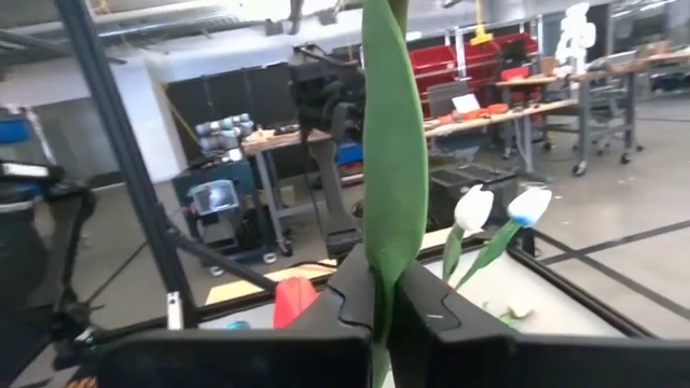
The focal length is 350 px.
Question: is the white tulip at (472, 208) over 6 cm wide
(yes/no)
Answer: no

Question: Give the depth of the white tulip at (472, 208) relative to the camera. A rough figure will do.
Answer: It's about 34 cm away.

